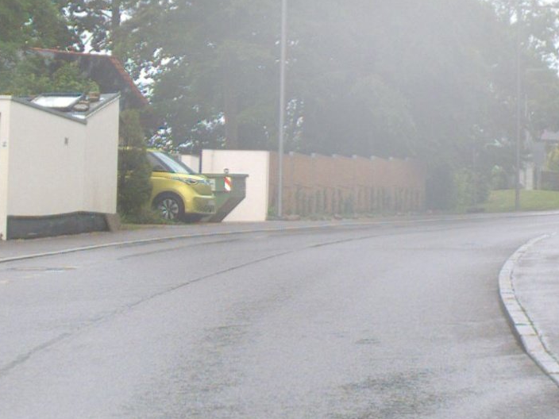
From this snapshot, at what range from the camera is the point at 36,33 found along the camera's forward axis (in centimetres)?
7790

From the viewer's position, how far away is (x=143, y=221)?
188 ft

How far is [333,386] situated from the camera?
18071 millimetres

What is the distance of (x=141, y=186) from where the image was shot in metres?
64.9

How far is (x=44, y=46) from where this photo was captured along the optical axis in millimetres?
77873

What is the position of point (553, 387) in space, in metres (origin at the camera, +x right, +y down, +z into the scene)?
(1.82, 1.17, 18.18)

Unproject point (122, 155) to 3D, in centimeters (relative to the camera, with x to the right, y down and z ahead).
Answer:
(-323, -109, 5602)

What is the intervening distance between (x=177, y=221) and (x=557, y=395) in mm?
43255

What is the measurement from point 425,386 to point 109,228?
36786 mm

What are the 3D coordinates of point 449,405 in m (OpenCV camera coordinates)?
(1.03, 1.17, 16.54)

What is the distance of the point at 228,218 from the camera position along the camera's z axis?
229 feet

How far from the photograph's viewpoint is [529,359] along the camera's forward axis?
20639mm

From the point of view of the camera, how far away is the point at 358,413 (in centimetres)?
1592

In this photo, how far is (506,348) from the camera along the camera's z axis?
2170 centimetres
